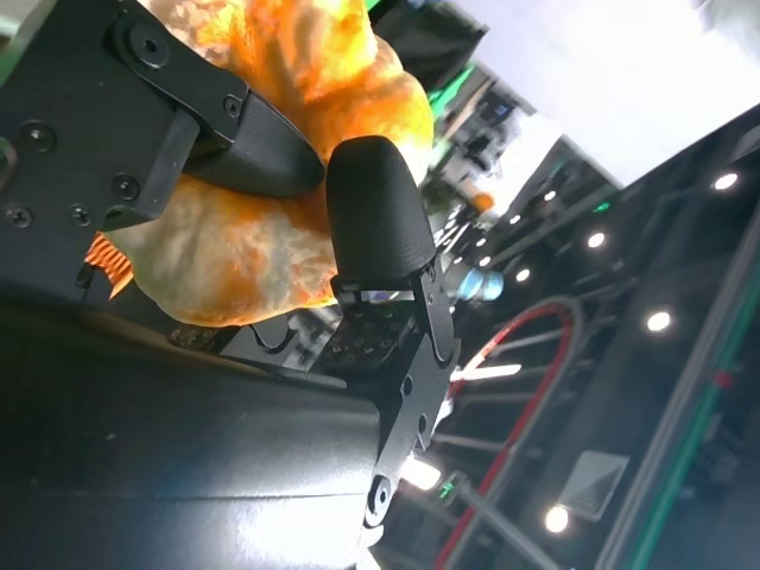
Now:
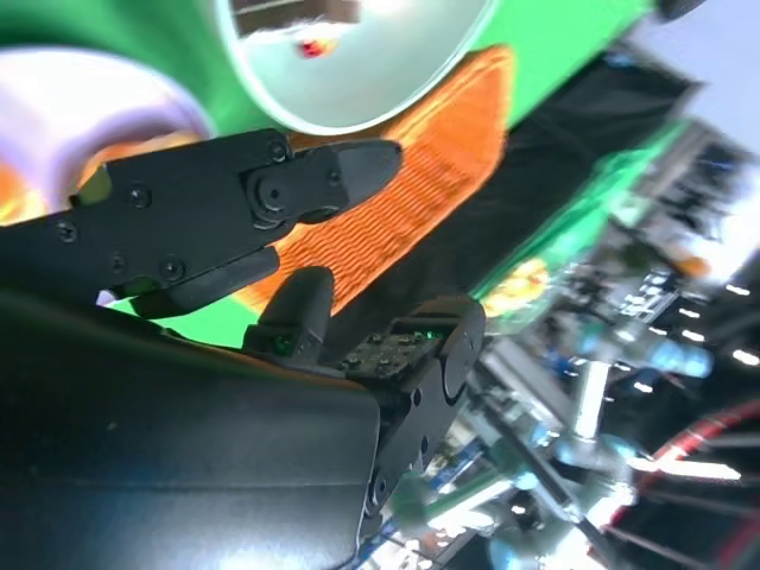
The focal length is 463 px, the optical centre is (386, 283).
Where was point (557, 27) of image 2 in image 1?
out of view
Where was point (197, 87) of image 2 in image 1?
out of view
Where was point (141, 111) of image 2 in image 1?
out of view
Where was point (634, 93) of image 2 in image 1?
[429, 34]
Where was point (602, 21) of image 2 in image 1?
out of view
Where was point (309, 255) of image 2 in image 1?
hidden
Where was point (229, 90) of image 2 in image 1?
out of view
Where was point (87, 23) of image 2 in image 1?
out of view
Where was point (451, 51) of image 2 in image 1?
out of view
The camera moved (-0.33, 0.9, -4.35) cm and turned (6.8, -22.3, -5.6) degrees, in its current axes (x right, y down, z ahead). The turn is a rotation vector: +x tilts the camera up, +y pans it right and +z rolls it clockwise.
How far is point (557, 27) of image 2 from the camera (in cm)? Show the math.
In image 1: out of view, so can't triangulate
Depth by eye: about 67.3 cm
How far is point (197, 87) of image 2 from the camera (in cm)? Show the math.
In image 1: out of view, so can't triangulate
Depth by eye: about 30.6 cm
